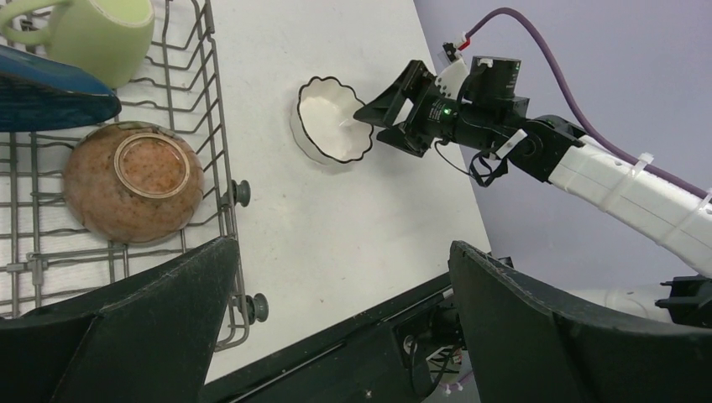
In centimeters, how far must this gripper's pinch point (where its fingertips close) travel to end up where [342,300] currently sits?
40.1

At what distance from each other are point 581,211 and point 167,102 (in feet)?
2.430

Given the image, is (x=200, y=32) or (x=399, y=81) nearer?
(x=200, y=32)

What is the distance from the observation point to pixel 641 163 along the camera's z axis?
1.218 feet

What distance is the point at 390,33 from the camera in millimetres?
766

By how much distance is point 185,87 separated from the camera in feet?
1.503

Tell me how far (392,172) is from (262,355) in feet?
1.236

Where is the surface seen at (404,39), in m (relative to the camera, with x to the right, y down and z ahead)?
(0.111, -0.365, 0.794)

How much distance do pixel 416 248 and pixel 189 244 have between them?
388 mm

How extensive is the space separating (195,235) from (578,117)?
1.954 ft

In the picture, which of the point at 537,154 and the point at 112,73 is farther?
the point at 537,154

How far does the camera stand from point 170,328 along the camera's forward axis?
0.321ft

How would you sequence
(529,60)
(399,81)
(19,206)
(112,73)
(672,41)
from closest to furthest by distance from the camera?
(19,206), (112,73), (399,81), (672,41), (529,60)

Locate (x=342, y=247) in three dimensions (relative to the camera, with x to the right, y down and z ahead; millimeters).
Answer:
(-16, 62, 554)

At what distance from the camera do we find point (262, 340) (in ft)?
1.459

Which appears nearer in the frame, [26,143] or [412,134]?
[26,143]

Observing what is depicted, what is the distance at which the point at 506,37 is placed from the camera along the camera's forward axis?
76.4 centimetres

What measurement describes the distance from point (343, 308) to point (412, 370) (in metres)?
0.160

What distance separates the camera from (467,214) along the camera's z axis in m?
0.783

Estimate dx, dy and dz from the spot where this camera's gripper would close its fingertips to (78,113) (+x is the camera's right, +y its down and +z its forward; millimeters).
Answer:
(-233, -97, 161)

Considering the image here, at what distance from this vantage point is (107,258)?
0.360 m

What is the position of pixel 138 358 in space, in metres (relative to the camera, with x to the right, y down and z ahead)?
(-0.050, 0.035, 0.083)

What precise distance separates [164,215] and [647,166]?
19.99 inches

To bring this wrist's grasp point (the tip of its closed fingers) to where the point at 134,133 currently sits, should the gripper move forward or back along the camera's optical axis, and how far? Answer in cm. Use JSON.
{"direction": "forward", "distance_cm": 19.2}

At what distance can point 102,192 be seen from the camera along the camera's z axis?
1.039 feet

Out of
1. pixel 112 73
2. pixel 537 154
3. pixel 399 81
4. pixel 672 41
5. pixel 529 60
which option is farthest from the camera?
pixel 529 60

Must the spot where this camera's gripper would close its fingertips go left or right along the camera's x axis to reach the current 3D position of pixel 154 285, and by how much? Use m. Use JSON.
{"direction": "left", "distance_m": 0.045}
